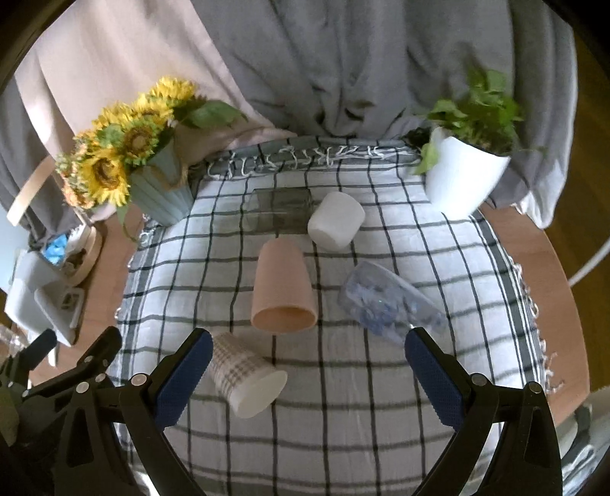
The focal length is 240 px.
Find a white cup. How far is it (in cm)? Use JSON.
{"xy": [337, 219], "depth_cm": 30.6}
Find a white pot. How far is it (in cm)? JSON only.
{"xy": [467, 173], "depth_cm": 26.9}
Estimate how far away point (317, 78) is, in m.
0.319
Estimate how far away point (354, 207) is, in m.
0.312
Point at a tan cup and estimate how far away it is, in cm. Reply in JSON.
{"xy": [284, 305], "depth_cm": 22.9}
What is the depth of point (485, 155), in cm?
22.7
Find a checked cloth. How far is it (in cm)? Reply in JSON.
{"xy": [352, 424], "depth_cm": 21.9}
